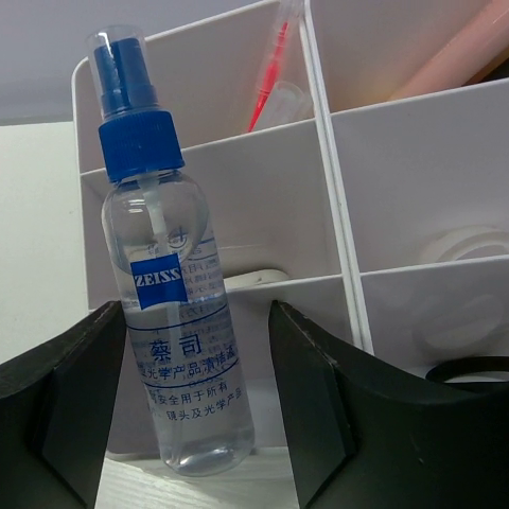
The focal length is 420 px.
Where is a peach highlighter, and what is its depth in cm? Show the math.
Pixel: (469, 54)
Edge pixels: (453, 37), (480, 69)
Apparent span = √((480 - 453)² + (69 - 37)²) = 42 px
True span ≈ 1.5 cm
Distance = focal length × true span / apparent span = 420 × 1.5 / 42 = 15.0 cm
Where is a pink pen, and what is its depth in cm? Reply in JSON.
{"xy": [267, 80], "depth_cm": 15.8}
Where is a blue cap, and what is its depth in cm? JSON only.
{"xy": [141, 144], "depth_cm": 11.3}
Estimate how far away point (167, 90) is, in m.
0.172
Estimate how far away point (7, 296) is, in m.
0.301
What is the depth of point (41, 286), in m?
0.296
